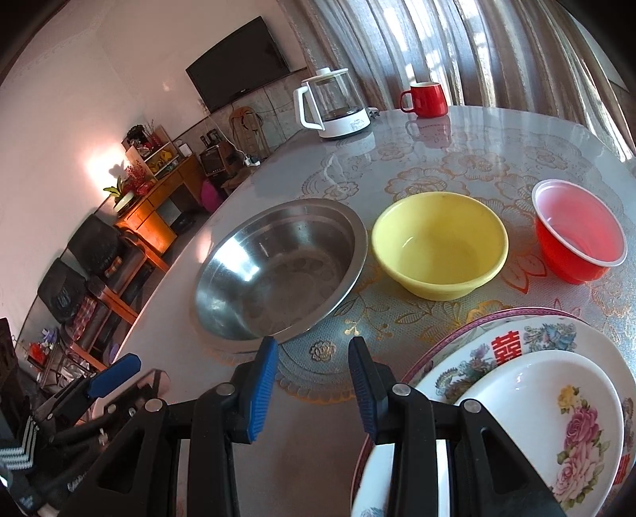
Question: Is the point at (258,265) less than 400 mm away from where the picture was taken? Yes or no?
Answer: Yes.

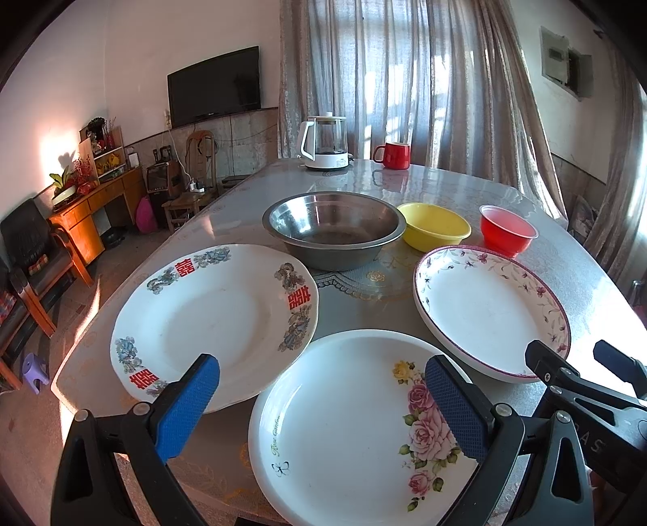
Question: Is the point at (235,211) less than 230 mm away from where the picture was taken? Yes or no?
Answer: No.

